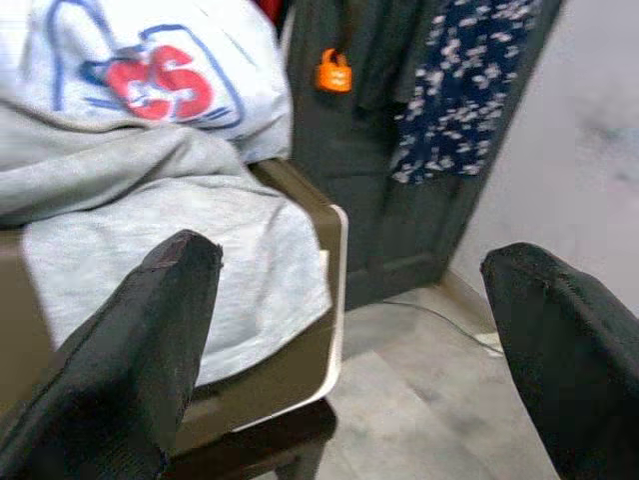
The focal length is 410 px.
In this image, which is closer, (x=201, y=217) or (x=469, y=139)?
(x=201, y=217)

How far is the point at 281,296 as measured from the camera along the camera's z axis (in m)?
0.319

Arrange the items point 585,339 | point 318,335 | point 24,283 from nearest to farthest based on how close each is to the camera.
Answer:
1. point 585,339
2. point 24,283
3. point 318,335

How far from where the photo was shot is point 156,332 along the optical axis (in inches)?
2.54

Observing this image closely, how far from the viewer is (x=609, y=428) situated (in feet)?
0.203

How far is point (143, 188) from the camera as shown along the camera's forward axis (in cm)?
30.3

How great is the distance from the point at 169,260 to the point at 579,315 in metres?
0.074

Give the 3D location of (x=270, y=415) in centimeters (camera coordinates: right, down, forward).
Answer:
(-4.9, 17.6, 40.1)

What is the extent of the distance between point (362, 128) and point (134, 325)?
3.101 ft

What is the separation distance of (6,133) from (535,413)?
0.295 metres

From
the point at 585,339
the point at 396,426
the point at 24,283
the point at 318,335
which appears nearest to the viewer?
the point at 585,339

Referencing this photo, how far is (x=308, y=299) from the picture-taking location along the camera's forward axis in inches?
13.08

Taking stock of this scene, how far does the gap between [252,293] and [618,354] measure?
0.263 m

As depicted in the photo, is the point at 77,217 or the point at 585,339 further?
the point at 77,217

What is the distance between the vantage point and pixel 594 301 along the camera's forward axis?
0.069m

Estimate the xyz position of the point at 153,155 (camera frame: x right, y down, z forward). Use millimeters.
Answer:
(-126, -62, 306)

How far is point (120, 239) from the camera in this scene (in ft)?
0.897

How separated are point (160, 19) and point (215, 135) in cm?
10.9

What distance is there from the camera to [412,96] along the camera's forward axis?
86.8 cm

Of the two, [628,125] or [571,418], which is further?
[628,125]

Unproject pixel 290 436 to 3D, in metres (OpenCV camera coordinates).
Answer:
(-0.036, 0.239, 0.487)

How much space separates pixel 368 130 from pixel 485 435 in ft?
2.666

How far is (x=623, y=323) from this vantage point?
6.5 cm
